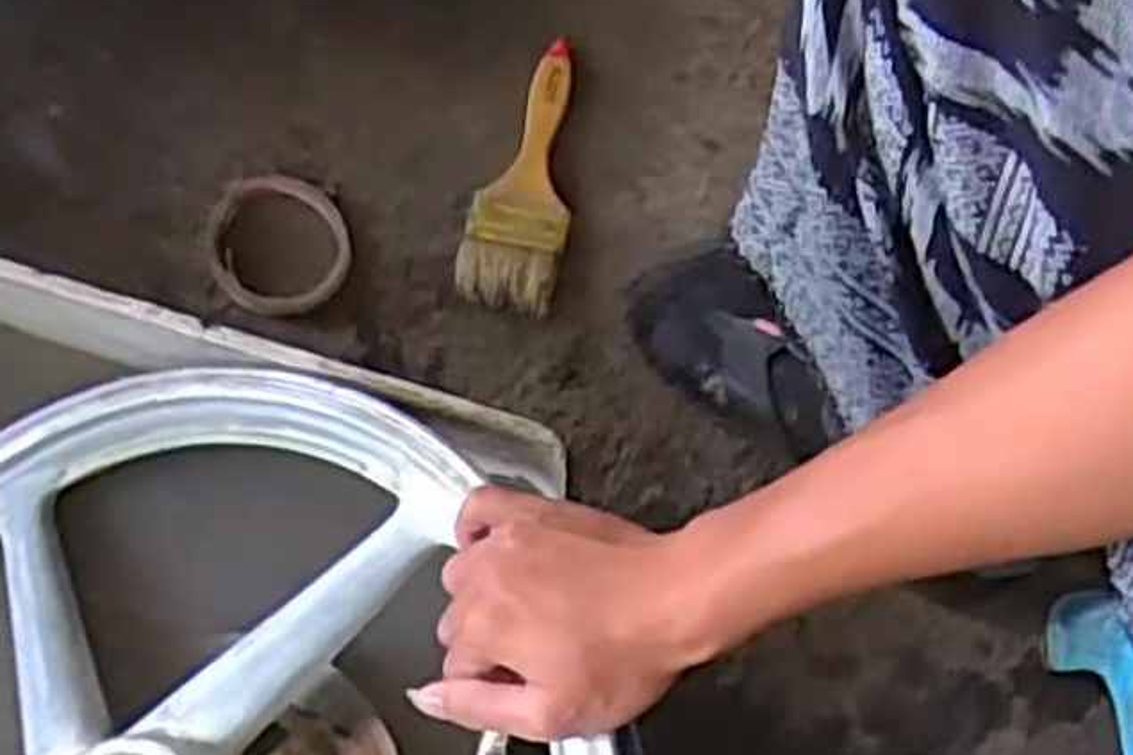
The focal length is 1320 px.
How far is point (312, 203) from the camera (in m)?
0.765
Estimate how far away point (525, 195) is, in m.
0.781
